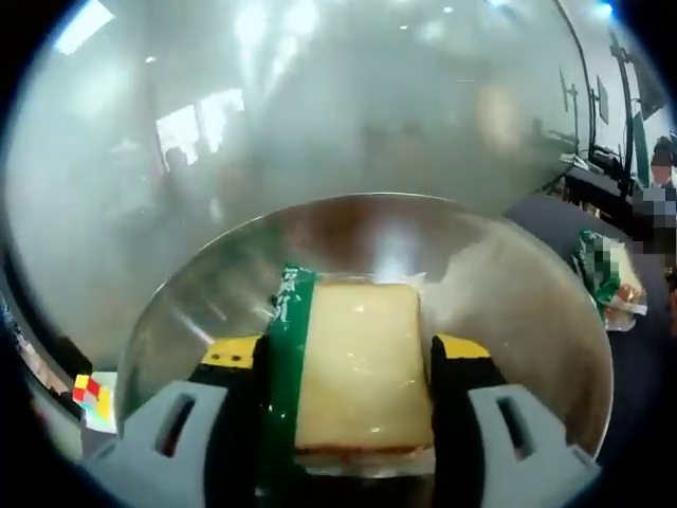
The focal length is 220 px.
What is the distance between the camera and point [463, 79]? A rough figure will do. 229 mm.
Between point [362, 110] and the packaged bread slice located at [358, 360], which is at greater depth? Point [362, 110].
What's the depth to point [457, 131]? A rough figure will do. 267 mm.
